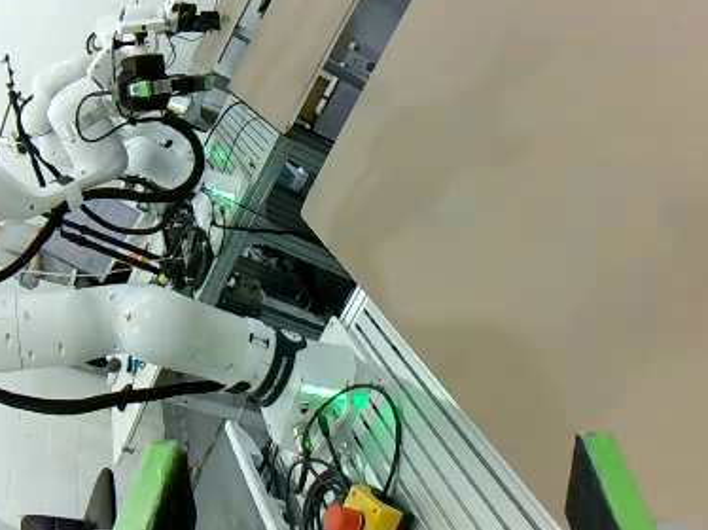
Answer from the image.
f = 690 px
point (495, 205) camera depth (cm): 72.7
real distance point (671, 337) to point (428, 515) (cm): 46.6
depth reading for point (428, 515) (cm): 83.1
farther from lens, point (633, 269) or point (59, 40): point (59, 40)
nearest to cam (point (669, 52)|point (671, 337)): point (671, 337)
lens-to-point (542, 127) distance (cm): 70.2
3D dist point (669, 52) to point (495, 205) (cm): 24.9
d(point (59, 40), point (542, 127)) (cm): 476.4
